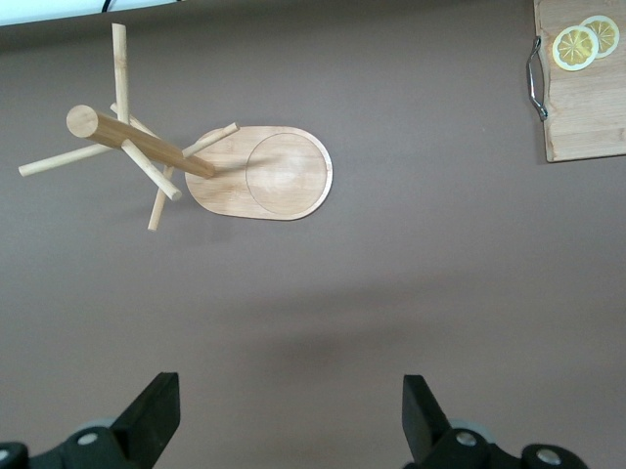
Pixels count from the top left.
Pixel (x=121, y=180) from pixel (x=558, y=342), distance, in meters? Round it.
0.70 m
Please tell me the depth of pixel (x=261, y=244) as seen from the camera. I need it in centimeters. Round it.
57 cm
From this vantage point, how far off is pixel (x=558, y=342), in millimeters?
561 mm
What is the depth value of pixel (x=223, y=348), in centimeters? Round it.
58 cm
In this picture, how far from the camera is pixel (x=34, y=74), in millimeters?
575 mm
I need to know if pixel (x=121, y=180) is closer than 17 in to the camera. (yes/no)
no
